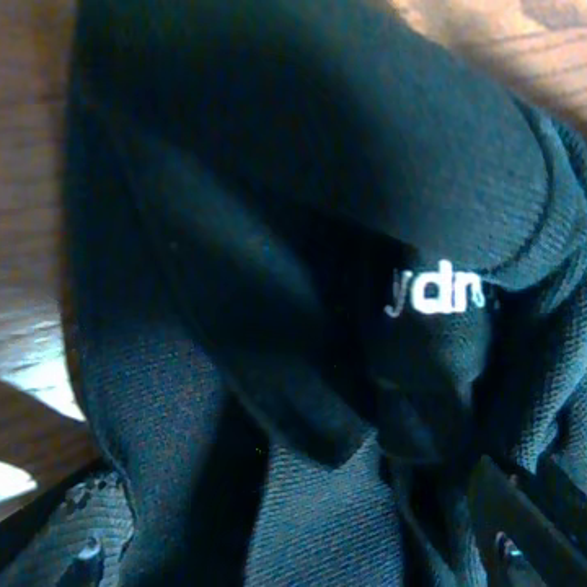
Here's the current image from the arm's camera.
Looking at the gripper, is the logo at (455, 287) off to its left or its right?
Right.
What is the remaining forward travel for the fingers to reach the logo at (455, 287)?
0.4 inches.
how much the gripper must go left-right, up-down and front-back for touching the black garment at (304, 157)?
0.1 inches right, 2.3 inches up, 0.1 inches forward.
Homework: in the wrist camera image, how far above or below the gripper axis is the logo at (455, 287)?
1.4 inches up.
